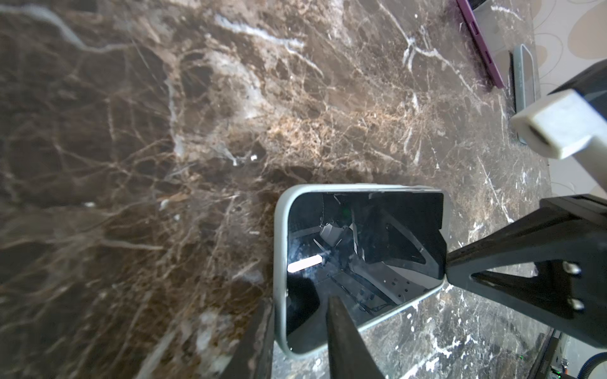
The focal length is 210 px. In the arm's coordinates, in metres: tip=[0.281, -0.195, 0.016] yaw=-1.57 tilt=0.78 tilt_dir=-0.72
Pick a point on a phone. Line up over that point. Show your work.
Phone: at (361, 236)
Going straight down, the gripper lands at: (297, 311)
Error right in the picture ~ 0.040 m
Error up in the picture ~ 0.029 m
Picture right, in the arm's axes = (cos(yaw), sin(yaw)) = (cos(-1.57), sin(-1.57)) = (0.001, -1.000)
Picture up, in the arm's axes = (-sin(yaw), cos(yaw)) = (1.000, 0.001)
Move = error right * picture right + error up * picture up = 0.040 * (0.001, -1.000) + 0.029 * (1.000, 0.001) = (0.029, -0.040) m
New position = tip + move = (0.281, -0.195) + (0.029, -0.040) = (0.310, -0.235) m
Length of the move = sqrt(0.029**2 + (-0.040)**2) = 0.049 m
Lined up before the move (within 0.02 m)? 0.049 >= 0.02, so no
